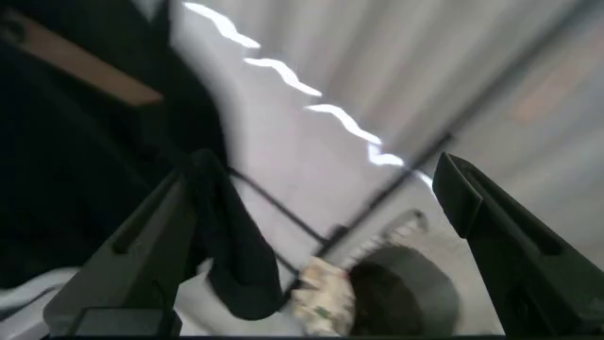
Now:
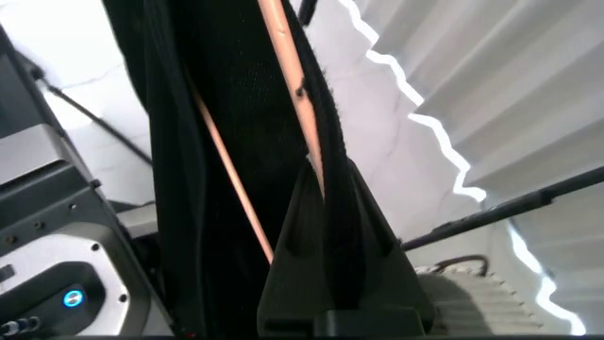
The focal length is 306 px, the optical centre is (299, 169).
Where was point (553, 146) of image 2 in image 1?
[434, 95]
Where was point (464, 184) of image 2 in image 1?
[378, 154]
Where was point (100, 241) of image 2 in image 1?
out of view
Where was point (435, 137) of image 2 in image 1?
[338, 120]
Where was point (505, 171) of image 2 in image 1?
[405, 129]
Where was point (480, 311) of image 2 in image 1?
[430, 259]
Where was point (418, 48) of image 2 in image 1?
[294, 42]
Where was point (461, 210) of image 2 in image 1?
[383, 176]
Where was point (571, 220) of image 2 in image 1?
[468, 152]
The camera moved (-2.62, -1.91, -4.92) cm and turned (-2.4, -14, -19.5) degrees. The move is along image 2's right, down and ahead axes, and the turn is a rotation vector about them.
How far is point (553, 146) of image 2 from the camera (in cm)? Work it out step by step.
Match in image 1: (434, 95)
Lens distortion: small
With the camera's turn undone = (434, 95) rotated by (2.4, 14, 19.5) degrees = (561, 140)
Disparity in x = 561 − 553 = 8 px, too small to triangulate
Depth ≈ 107.4 cm
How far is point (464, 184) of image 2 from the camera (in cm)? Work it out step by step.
Match in image 1: (378, 154)
Lens distortion: small
With the camera's turn undone = (378, 154) rotated by (2.4, 14, 19.5) degrees = (466, 183)
Disparity in x = 466 − 464 = 2 px, too small to triangulate
Depth ≈ 140.8 cm
